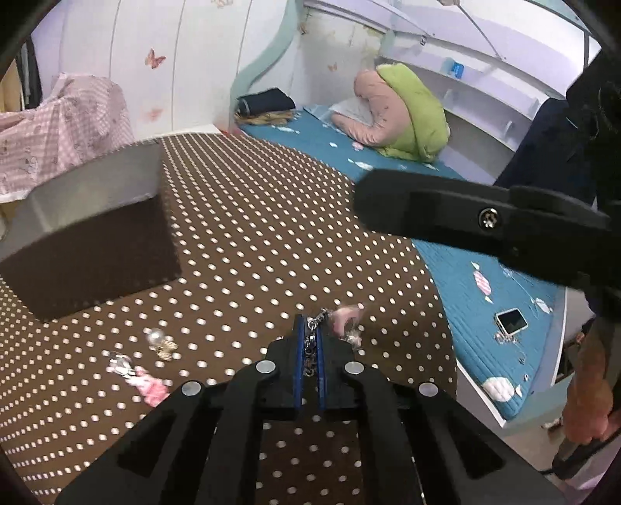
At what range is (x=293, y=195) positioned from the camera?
0.242m

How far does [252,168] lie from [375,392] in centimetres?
27.0

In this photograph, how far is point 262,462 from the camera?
0.284ft

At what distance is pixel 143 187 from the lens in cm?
10.5

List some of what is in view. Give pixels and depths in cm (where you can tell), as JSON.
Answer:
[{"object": "phone", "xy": [511, 321], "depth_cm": 52.4}, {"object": "brown dotted table", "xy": [272, 218], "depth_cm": 21.1}, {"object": "pearl earring", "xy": [158, 339], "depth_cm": 11.3}, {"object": "pink hair clip", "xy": [150, 387], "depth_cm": 9.5}, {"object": "dark open box", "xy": [89, 229]}, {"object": "pink charm", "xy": [344, 316]}]

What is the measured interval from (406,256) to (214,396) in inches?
7.61

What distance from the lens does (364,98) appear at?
3.954 ft

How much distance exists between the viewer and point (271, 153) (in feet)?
1.006

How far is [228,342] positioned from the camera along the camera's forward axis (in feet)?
0.424

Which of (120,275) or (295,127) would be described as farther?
(295,127)

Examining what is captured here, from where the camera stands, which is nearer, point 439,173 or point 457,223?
point 457,223

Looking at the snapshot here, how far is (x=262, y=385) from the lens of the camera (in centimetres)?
7.1

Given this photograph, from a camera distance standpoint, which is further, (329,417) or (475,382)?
(475,382)

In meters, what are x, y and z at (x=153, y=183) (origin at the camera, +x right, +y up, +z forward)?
(-0.088, 0.043, 0.108)

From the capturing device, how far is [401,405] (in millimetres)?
66

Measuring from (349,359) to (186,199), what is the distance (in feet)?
0.688

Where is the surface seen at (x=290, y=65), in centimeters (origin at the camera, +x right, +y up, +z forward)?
(-14.9, 130.9, 121.4)

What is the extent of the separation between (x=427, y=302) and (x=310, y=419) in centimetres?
12.6
